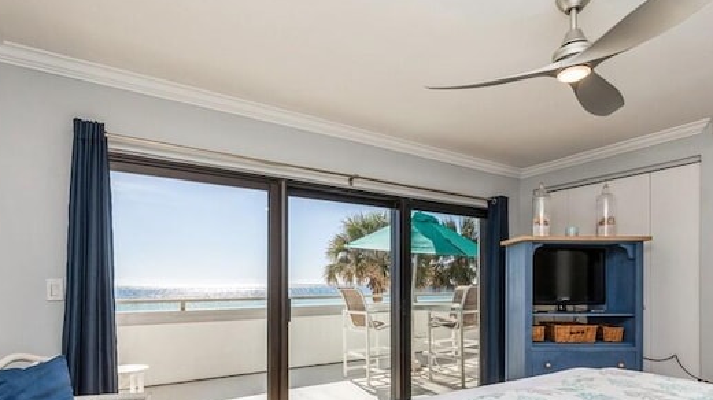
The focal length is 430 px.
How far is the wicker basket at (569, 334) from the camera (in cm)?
347.3
